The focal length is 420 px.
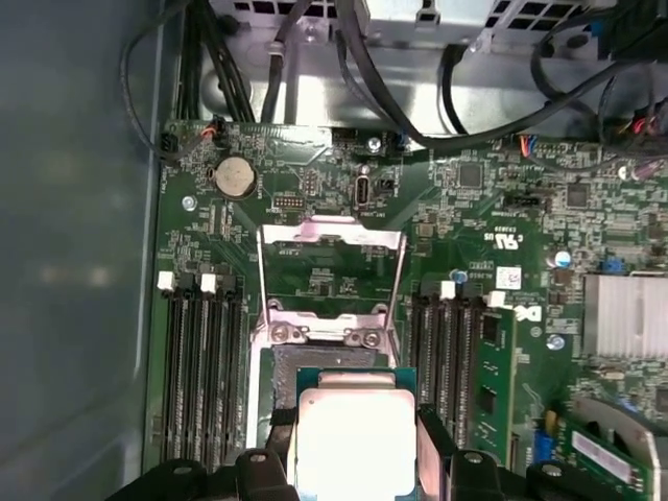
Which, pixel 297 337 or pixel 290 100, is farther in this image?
pixel 290 100

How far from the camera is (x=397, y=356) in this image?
0.21 meters

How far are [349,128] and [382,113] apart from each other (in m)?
0.04

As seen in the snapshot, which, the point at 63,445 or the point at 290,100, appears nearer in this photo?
the point at 63,445

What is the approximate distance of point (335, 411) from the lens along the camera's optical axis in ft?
0.48

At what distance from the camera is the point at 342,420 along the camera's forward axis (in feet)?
0.48

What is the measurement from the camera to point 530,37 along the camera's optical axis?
0.23 m

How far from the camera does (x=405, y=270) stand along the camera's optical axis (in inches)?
8.50

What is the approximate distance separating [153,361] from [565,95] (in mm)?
245

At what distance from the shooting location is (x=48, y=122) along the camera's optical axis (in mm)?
128

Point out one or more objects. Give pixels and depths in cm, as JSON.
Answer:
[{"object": "cpu", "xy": [356, 437], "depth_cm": 14.6}]

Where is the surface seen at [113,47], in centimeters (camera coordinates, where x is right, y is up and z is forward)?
(-8.9, 8.4, 16.6)

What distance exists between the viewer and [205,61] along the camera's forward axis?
0.23 meters

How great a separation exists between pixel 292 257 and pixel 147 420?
11.1 centimetres

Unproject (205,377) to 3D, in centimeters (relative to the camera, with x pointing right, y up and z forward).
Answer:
(-6.4, -6.2, 21.0)

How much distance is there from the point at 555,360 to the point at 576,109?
0.13 metres

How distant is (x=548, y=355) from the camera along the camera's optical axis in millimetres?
216
